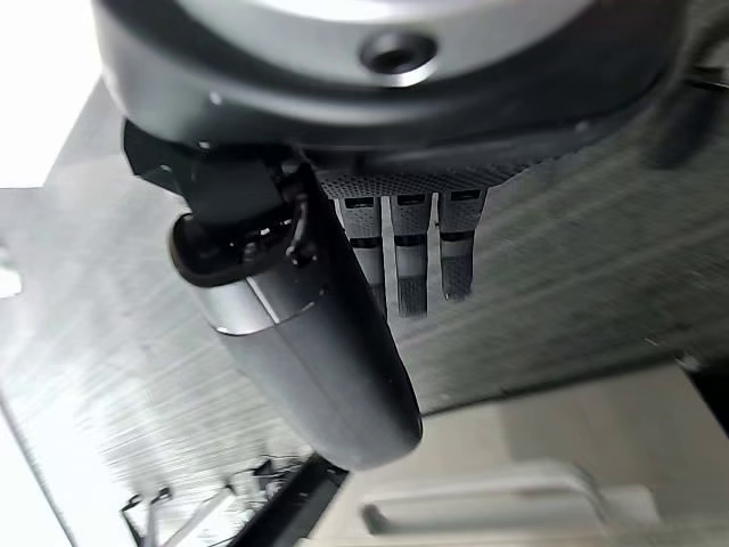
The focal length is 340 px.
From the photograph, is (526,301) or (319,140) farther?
(526,301)

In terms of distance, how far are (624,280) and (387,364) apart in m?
0.596

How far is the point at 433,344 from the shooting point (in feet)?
2.380

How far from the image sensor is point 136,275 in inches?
47.00

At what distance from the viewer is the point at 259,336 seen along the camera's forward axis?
0.067 meters

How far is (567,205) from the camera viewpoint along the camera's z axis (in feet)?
1.788

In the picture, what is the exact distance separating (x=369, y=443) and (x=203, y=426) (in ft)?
4.545

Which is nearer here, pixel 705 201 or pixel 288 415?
pixel 288 415

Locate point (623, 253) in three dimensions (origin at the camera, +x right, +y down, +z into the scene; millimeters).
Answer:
(395, -48, 523)

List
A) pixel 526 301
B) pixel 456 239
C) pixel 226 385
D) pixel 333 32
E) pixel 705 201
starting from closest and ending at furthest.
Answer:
pixel 333 32, pixel 456 239, pixel 705 201, pixel 526 301, pixel 226 385

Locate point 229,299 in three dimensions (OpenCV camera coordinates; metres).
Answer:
(-0.024, 0.002, 0.062)

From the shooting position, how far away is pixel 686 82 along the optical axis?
0.443 m

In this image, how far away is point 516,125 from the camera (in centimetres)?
5.4

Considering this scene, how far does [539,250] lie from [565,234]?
0.148 ft

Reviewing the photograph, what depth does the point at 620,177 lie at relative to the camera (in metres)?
0.504

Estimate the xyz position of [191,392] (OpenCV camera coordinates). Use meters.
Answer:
(-0.616, 0.384, 1.231)

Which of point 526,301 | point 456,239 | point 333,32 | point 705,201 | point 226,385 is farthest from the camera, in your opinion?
point 226,385

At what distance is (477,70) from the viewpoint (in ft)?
0.154

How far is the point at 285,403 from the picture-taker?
80mm

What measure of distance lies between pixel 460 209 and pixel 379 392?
73 millimetres

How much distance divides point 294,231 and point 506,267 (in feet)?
2.013

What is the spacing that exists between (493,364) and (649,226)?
0.336 metres

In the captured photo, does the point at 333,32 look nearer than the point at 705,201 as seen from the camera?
Yes
